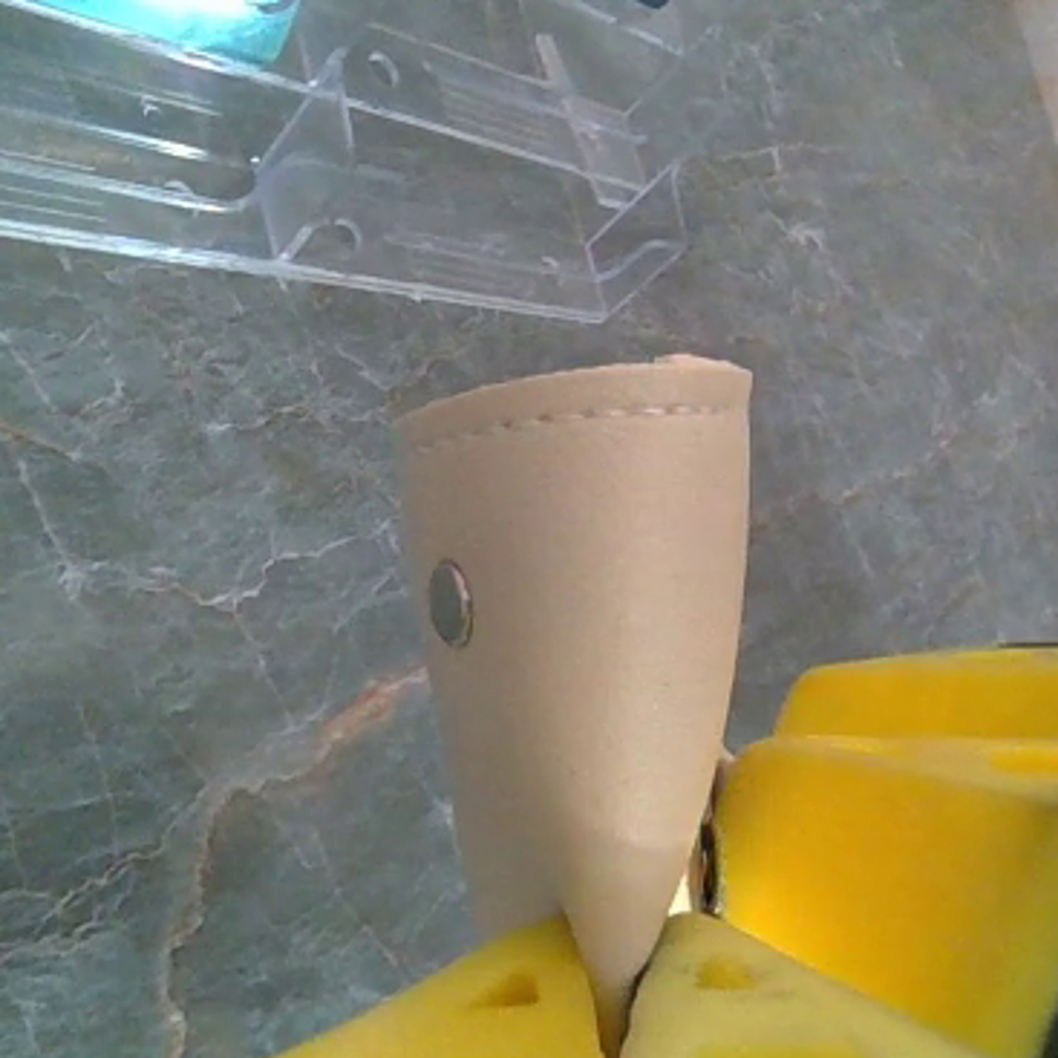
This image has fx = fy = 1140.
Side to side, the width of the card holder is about 0.9 inches.
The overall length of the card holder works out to 1.6 inches.
